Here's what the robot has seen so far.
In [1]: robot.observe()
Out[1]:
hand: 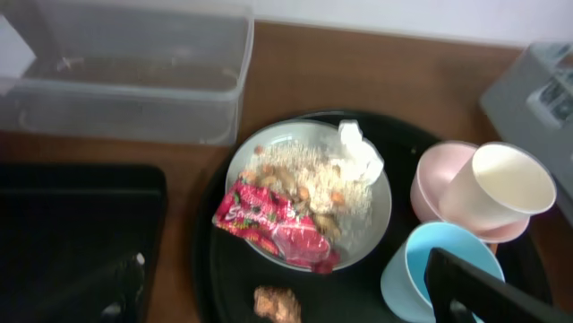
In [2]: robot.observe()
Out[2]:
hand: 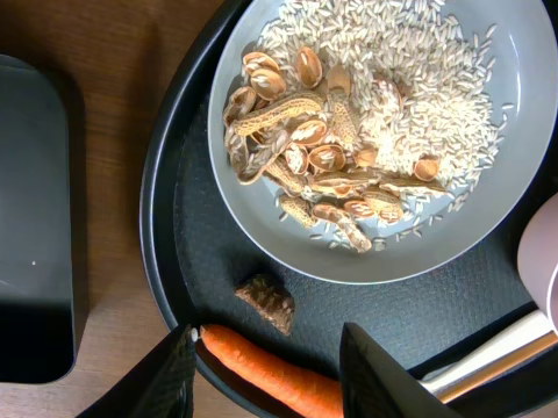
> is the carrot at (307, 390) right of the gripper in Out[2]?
Yes
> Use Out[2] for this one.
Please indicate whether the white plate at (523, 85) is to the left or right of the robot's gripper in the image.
Right
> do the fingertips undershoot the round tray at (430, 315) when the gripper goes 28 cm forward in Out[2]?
No
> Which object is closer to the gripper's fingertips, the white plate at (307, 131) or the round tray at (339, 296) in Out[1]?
The round tray
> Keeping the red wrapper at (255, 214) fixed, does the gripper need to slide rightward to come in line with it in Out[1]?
No
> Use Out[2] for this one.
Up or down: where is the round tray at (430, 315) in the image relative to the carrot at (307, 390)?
Up
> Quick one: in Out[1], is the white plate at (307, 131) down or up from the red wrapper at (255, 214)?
Up
